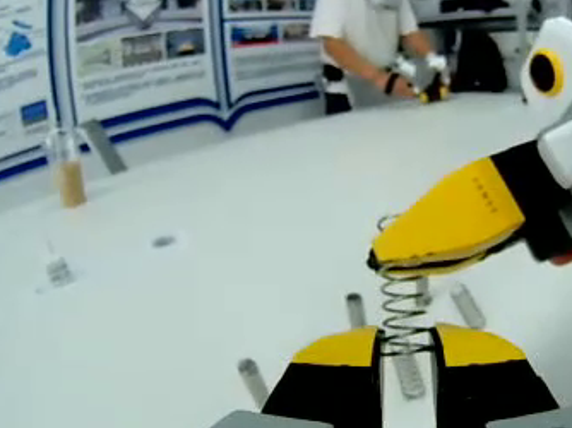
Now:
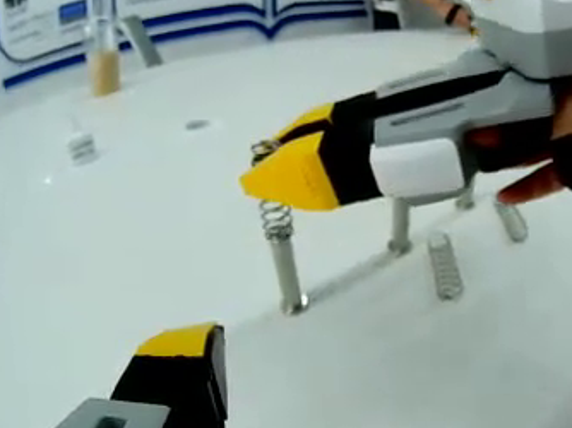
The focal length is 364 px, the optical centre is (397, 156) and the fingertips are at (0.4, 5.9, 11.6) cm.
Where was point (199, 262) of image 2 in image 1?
[187, 385]
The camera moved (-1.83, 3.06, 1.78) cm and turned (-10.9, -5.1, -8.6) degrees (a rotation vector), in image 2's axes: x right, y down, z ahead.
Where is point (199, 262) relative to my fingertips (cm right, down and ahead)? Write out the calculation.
In image 1: (187, 385)
Lens distortion: too large to triangulate
Estimated depth ~ 22.4 cm
Right of the camera ~ -14.2 cm
Down from the camera ~ 7.6 cm
Offset = (right, down, depth) - fingertips = (-14.2, 7.6, 22.4) - (0.4, 5.9, 11.6) = (-14.6, 1.7, 10.8) cm
Between the fingers? no
